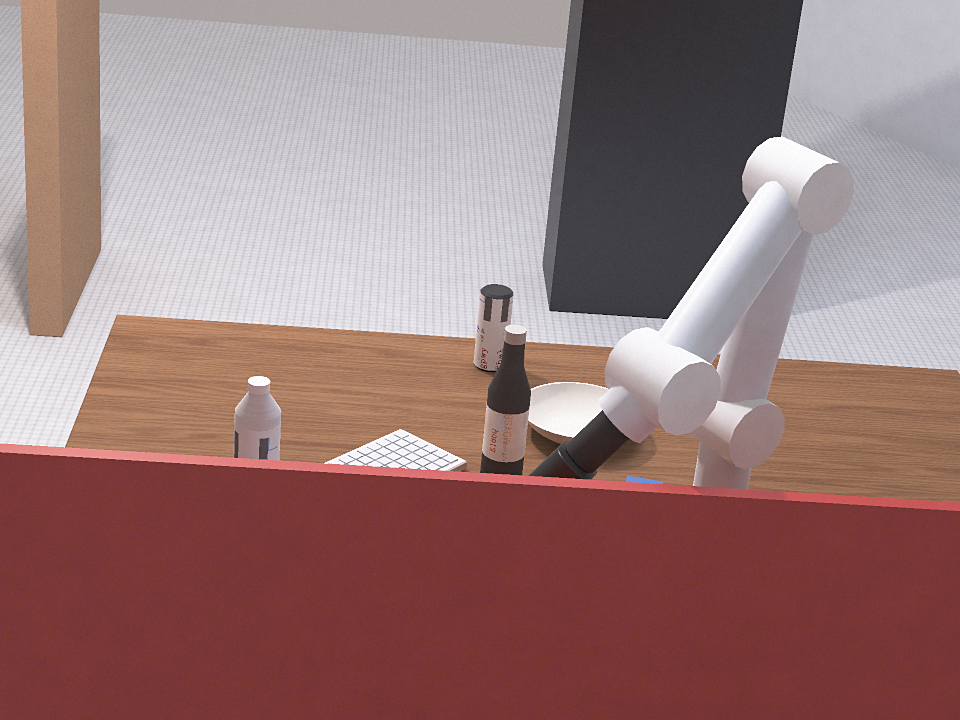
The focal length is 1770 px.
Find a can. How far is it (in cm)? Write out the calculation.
Pixel: (492, 325)
Edges: (489, 371), (497, 284)
Apparent size = √((497 − 489)² + (371 − 284)²) = 87 px
Physical size ≈ 14.2 cm
Depth = focal length × physical size ÷ apparent size = 1770 × 14.2 ÷ 87 = 288.9 cm
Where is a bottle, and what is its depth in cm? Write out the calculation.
Pixel: (507, 409)
Edges: (487, 397), (529, 401)
Apparent size = √((529 − 487)² + (401 − 397)²) = 42 px
Physical size ≈ 5.8 cm
Depth = focal length × physical size ÷ apparent size = 1770 × 5.8 ÷ 42 = 244.4 cm
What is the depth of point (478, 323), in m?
2.798
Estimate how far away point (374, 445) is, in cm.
253.0
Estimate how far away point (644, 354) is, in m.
2.057
